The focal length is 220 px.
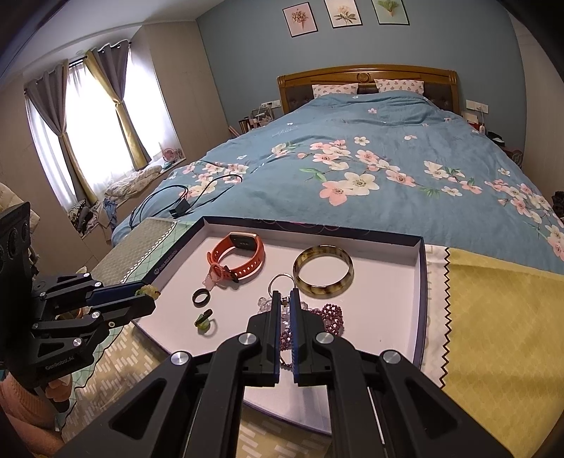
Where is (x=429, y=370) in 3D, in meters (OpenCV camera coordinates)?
(0.115, 0.099, 0.119)

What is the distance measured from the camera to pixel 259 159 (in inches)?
34.11

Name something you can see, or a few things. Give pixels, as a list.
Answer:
- bead bracelets [330, 317]
- metal key ring [280, 282]

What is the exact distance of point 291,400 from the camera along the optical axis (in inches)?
5.25

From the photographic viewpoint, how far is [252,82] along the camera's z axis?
2.028 metres

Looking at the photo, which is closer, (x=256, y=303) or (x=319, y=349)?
(x=319, y=349)

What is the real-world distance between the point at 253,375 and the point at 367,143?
32.22 inches

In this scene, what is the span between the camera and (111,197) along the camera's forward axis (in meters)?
1.623

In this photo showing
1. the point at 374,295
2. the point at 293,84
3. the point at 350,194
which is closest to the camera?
the point at 374,295

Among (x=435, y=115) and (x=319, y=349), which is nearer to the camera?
(x=319, y=349)

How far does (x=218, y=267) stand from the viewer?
23.5cm

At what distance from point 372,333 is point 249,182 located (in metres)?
0.504

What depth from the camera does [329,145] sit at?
67.0cm

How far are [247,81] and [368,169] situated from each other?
7.886ft

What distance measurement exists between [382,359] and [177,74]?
288.9 cm

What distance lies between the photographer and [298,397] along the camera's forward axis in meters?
0.134

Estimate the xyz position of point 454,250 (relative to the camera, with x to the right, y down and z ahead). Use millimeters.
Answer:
(187, 7, 182)

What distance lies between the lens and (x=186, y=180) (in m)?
0.894
